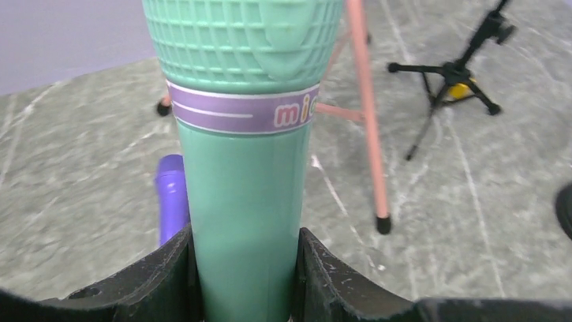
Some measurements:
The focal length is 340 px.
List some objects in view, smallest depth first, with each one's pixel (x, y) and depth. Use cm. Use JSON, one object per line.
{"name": "pink metal stand", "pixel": [357, 31], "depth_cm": 30.8}
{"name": "black tripod", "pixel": [495, 25], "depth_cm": 37.4}
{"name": "purple cylindrical object", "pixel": [170, 180], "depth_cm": 40.8}
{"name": "black round base", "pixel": [383, 225], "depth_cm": 41.6}
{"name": "black round base", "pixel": [163, 110], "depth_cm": 50.5}
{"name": "yellow object", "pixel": [459, 91], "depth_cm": 52.2}

